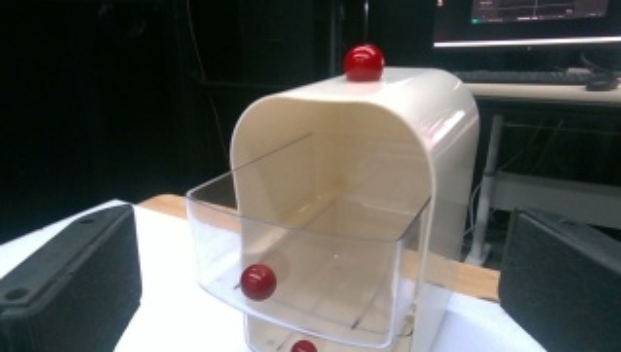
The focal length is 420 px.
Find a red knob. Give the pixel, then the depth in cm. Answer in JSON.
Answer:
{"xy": [257, 281], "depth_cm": 19.2}

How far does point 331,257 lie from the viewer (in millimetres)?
186

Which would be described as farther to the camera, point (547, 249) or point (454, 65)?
point (454, 65)

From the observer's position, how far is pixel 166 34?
1544mm

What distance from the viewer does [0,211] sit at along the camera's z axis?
3.602 feet

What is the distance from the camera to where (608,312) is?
0.07 metres

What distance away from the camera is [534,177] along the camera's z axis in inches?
64.05

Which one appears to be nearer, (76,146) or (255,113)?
(255,113)

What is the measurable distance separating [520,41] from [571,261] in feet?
5.08

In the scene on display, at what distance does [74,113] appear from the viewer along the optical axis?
1.27m

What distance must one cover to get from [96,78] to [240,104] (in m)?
0.49

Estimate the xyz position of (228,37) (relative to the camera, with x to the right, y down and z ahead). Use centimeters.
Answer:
(-30.9, -51.4, 158.2)

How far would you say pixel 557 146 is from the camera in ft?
5.94

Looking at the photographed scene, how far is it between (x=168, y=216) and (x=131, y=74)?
3.412ft

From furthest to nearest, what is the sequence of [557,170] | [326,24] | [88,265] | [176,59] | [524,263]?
1. [326,24]
2. [557,170]
3. [176,59]
4. [524,263]
5. [88,265]

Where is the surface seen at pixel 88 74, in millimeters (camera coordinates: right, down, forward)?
(-706, -322, 1301)

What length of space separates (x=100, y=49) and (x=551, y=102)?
1299mm

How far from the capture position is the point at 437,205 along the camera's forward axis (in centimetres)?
22.3
